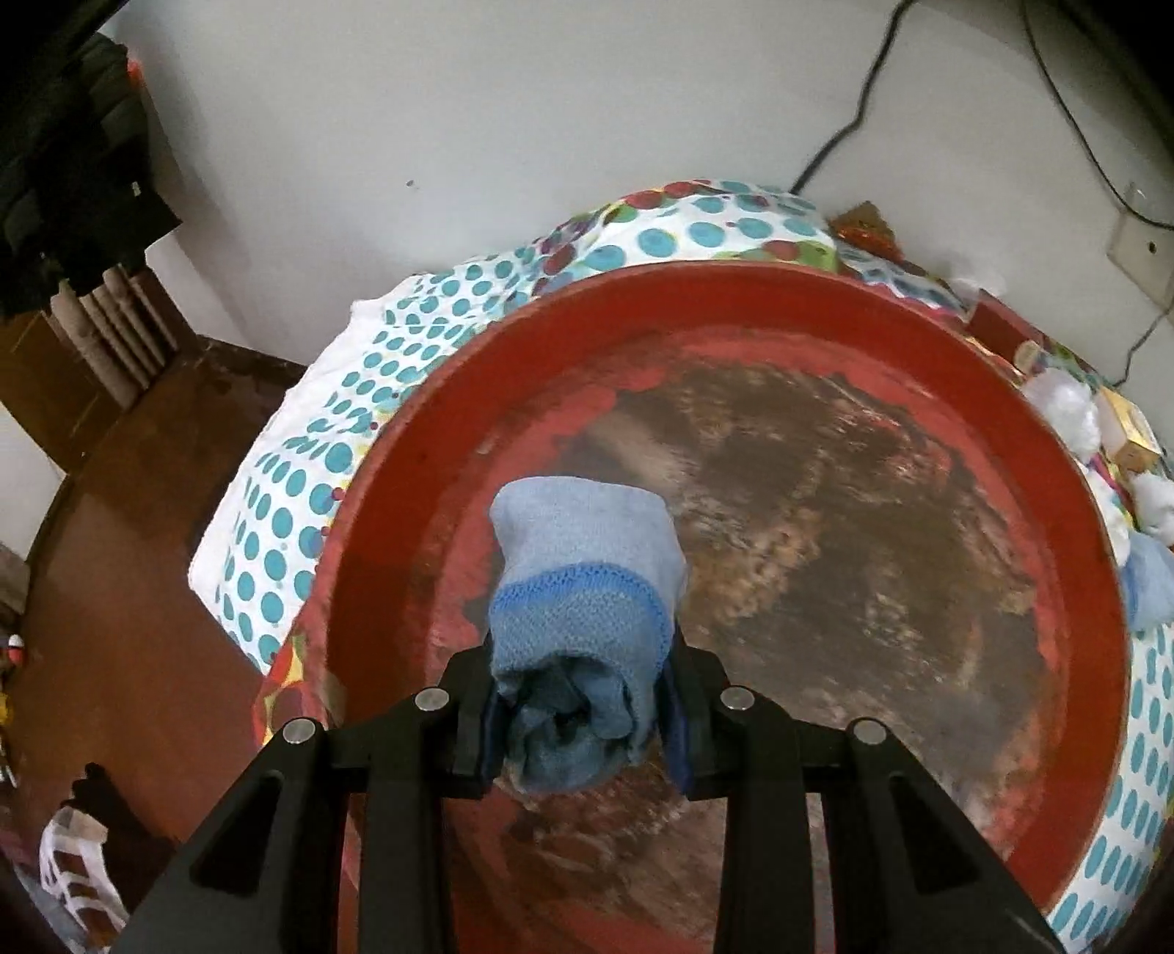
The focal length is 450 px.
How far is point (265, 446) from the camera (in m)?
0.388
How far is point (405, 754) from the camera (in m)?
0.063
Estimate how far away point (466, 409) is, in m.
0.172
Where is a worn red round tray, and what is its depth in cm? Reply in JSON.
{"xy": [734, 301], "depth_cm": 20.4}
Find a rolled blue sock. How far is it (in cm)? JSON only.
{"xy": [580, 580], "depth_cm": 8.6}
